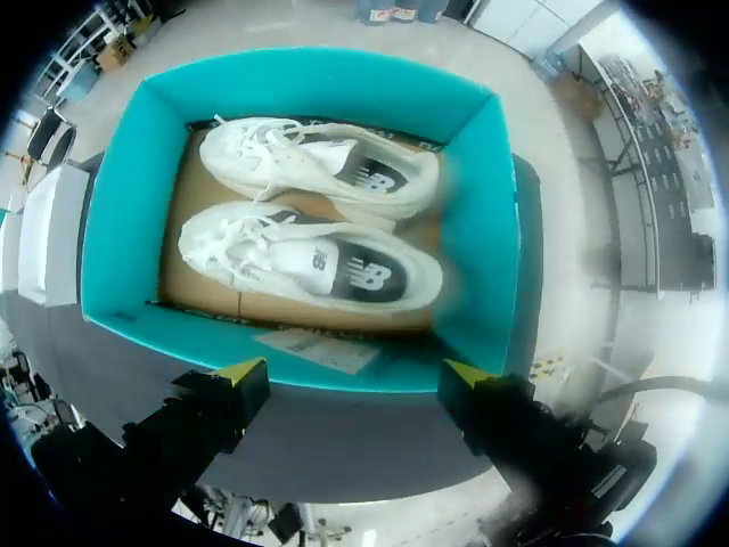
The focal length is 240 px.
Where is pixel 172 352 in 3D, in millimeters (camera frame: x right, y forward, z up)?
(-138, 135, -58)

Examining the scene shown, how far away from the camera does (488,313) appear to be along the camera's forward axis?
7.60 inches

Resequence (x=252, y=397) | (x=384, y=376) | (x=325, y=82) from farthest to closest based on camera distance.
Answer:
1. (x=325, y=82)
2. (x=384, y=376)
3. (x=252, y=397)

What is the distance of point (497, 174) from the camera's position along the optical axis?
0.183m

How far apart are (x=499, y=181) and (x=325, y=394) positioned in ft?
1.079

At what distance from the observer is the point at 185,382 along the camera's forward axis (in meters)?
0.060

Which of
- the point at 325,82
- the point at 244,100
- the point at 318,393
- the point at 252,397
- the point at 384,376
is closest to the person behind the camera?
the point at 252,397

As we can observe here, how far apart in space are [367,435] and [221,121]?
19.85 inches

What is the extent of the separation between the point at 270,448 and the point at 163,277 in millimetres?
309

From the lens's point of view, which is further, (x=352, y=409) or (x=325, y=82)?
(x=352, y=409)

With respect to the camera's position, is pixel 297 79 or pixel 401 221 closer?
pixel 297 79

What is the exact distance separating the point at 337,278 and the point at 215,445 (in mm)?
201

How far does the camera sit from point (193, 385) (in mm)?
60

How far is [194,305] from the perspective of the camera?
0.891ft

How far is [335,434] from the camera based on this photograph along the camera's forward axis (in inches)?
12.05

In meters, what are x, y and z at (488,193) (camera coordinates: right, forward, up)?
(0.128, 0.200, 0.080)

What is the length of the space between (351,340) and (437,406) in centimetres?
20.1

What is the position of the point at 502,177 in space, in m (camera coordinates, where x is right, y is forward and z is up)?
(0.132, 0.175, 0.088)

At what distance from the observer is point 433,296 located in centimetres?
18.4

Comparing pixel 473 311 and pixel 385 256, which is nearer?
pixel 473 311

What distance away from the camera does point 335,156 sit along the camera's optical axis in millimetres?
194

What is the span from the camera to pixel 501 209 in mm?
180

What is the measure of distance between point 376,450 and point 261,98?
52.6 cm
